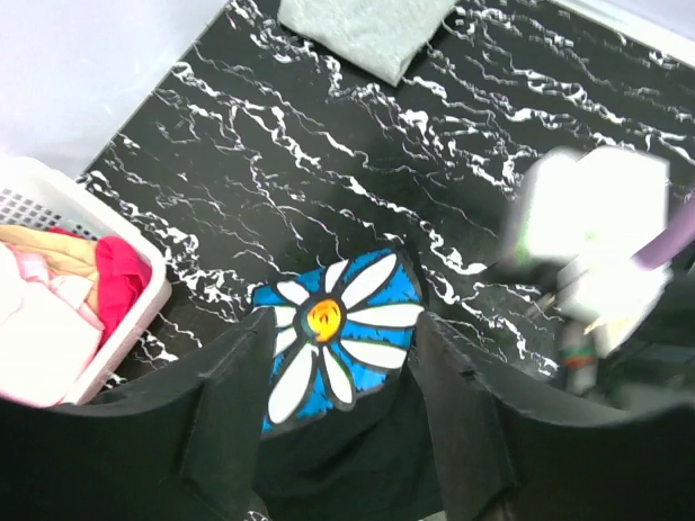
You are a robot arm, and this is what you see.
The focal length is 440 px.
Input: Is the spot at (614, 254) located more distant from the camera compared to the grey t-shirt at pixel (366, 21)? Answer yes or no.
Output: no
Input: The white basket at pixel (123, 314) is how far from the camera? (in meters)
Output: It's about 0.518 meters away.
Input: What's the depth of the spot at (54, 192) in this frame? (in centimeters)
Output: Around 53.3 centimeters.
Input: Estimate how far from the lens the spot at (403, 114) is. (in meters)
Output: Looks like 0.597 meters.
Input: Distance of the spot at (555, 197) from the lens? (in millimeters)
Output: About 153 millimeters from the camera.
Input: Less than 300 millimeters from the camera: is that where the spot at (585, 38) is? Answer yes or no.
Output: no
